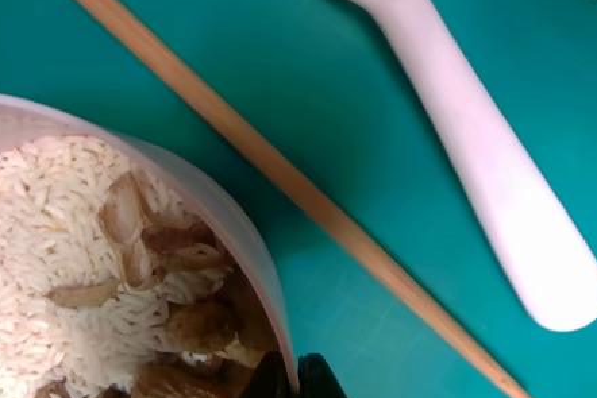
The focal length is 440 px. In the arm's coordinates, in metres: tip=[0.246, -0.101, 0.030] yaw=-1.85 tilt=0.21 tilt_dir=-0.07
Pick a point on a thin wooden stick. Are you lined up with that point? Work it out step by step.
Thin wooden stick: pixel (391, 271)
Where the gripper would land: (297, 296)
Error right in the picture ≈ 0.026 m
Error up in the picture ≈ 0.010 m
Picture right, in the arm's axes = (cos(yaw), sin(yaw)) = (cos(-1.85), sin(-1.85)) = (-0.276, -0.961)
Picture up, in the arm's axes = (-sin(yaw), cos(yaw)) = (0.961, -0.276)
Move = error right × picture right + error up × picture up = 0.026 × (-0.276, -0.961) + 0.010 × (0.961, -0.276) = (0.002, -0.028) m
Target = tip + move = (0.246, -0.101) + (0.002, -0.028) = (0.248, -0.129) m
Length of the move = √(0.002² + (-0.028)²) = 0.028 m
Lined up (within 0.02 m)? 0.028 ≥ 0.02, so no
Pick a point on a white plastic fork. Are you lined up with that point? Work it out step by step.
White plastic fork: pixel (546, 258)
Where the gripper would land: (297, 296)
Error right in the picture ≈ 0.068 m
Error up in the picture ≈ 0.016 m
Picture right, in the arm's axes = (cos(yaw), sin(yaw)) = (cos(-1.85), sin(-1.85)) = (-0.276, -0.961)
Picture up, in the arm's axes = (-sin(yaw), cos(yaw)) = (0.961, -0.276)
Move = error right × picture right + error up × picture up = 0.068 × (-0.276, -0.961) + 0.016 × (0.961, -0.276) = (-0.003, -0.070) m
Target = tip + move = (0.246, -0.101) + (-0.003, -0.070) = (0.243, -0.171) m
Length of the move = √((-0.003)² + (-0.070)²) = 0.070 m
Lined up (within 0.02 m)? 0.070 ≥ 0.02, so no
